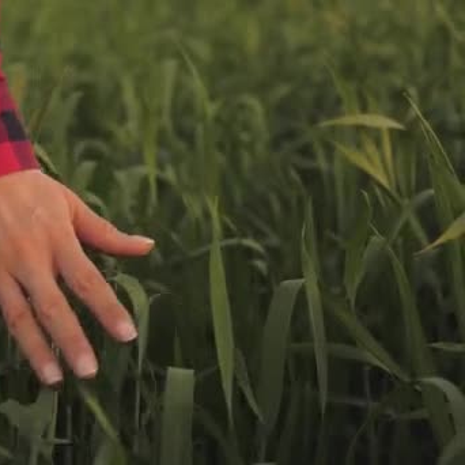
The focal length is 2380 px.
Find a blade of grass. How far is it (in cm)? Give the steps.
Position in the image: (220, 312)
Endpoints: (212, 203), (231, 423)
Span in the image = √((231 - 212)² + (423 - 203)²) = 221 px
Actual span ≈ 18.5 cm
Distance = focal length × actual span / span in the image = 2380 × 18.5 / 221 = 199.2 cm
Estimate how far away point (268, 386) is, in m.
2.069
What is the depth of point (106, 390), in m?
2.115
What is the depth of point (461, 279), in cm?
216.5
